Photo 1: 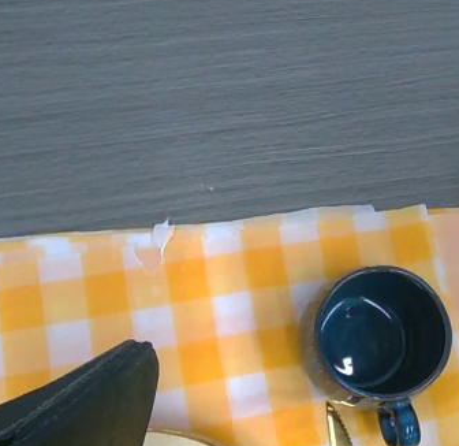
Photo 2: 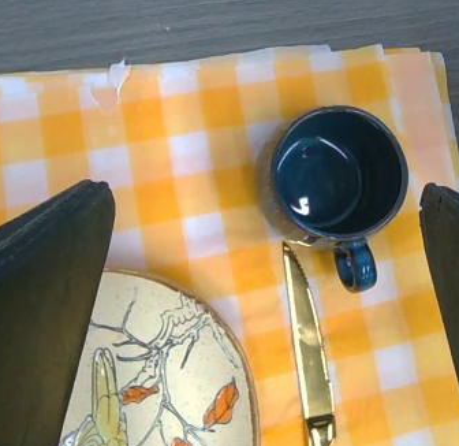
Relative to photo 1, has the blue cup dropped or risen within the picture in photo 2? Risen.
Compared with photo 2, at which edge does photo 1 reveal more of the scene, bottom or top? Top.
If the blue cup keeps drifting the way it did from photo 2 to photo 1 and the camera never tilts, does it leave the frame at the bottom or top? Bottom.
